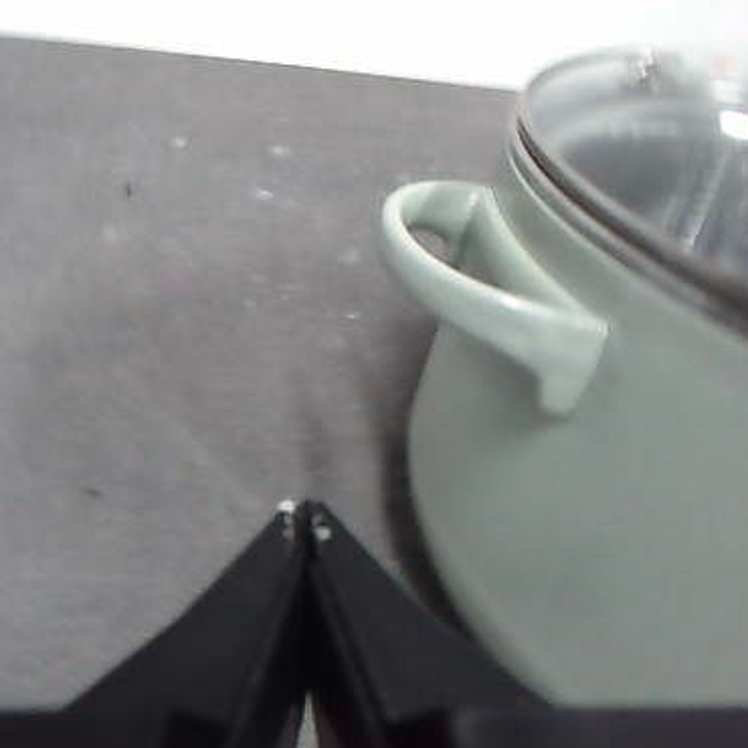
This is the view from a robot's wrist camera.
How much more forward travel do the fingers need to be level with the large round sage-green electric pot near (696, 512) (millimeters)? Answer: 49 mm
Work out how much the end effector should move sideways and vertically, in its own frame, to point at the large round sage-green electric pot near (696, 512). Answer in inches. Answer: Right: 3.1 in, down: 1.0 in
